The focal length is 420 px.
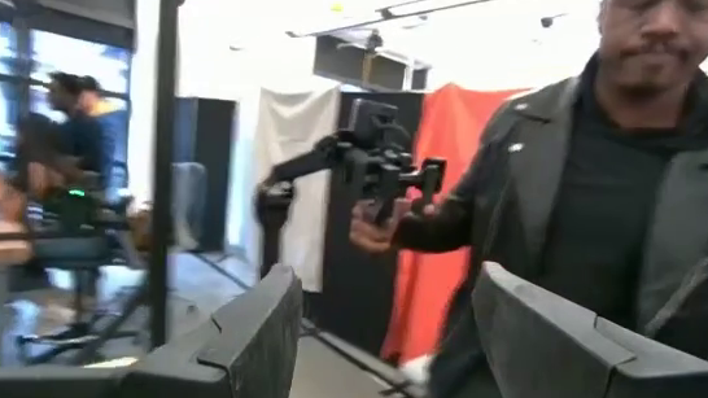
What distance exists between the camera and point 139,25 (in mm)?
4084

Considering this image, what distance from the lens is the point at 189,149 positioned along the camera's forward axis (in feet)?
12.661

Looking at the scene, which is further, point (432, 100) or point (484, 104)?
point (432, 100)

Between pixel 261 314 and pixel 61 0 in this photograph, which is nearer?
pixel 261 314

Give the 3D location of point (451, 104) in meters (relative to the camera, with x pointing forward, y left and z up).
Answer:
(2.183, -0.503, 0.486)

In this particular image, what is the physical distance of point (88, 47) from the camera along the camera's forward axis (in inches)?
152.80

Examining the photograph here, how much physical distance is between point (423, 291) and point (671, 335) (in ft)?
6.330

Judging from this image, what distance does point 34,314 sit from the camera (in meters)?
2.233

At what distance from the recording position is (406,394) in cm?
250.5

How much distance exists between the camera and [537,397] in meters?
0.076

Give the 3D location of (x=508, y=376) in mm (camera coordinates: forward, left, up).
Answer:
(86, -32, -37)

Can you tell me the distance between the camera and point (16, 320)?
226.8 cm

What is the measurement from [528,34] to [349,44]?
5.118 ft

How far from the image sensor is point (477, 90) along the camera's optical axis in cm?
209.0

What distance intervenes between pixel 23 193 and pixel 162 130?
5.564 ft

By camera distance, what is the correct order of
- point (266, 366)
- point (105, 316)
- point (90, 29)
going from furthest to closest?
1. point (90, 29)
2. point (105, 316)
3. point (266, 366)

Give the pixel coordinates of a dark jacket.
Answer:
(533,170)

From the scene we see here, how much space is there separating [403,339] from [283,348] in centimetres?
258.2
